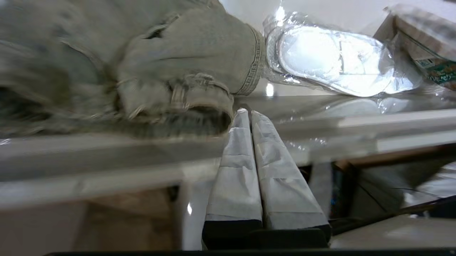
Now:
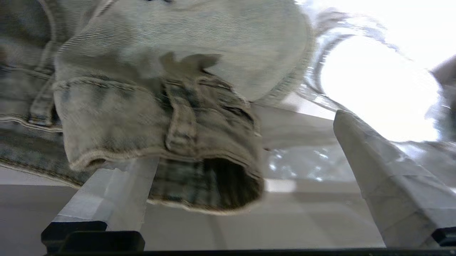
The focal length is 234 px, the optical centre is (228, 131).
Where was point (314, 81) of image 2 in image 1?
[278, 67]
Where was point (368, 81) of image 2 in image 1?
[319, 55]
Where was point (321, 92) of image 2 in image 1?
[286, 72]
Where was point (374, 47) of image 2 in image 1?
[311, 30]
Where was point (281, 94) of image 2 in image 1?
[253, 79]
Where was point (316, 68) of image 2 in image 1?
[275, 57]
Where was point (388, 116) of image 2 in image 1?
[353, 79]
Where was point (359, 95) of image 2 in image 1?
[318, 67]
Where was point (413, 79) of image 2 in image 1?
[356, 44]
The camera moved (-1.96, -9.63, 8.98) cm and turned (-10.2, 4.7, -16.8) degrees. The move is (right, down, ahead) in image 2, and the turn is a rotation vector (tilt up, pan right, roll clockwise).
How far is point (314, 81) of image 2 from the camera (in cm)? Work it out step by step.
In image 1: (278, 67)
Lens distortion: small
With the camera's turn undone = (278, 67) rotated by (10.2, -4.7, 16.8) degrees = (284, 37)
Shift in y = 37 - 81 = -44 px
Pixels from centre = 37 - 131 = -94 px
Depth = (focal length · move down - pixels from centre · move ahead) / shift = (234 · (-9.63) - (-94) · 8.98) / (-44) = (-2253.42 - (-844.12)) / (-44) = -1409.3 / (-44) = 32.0 cm
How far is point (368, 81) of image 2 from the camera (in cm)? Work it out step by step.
In image 1: (319, 55)
Lens distortion: small
With the camera's turn undone = (319, 55) rotated by (10.2, -4.7, 16.8) degrees = (327, 38)
Shift in y = 38 - 81 = -43 px
Pixels from centre = 38 - 131 = -93 px
Depth = (focal length · move down - pixels from centre · move ahead) / shift = (234 · (-9.63) - (-93) · 8.98) / (-43) = (-2253.42 - (-835.14)) / (-43) = -1418.28 / (-43) = 33.0 cm
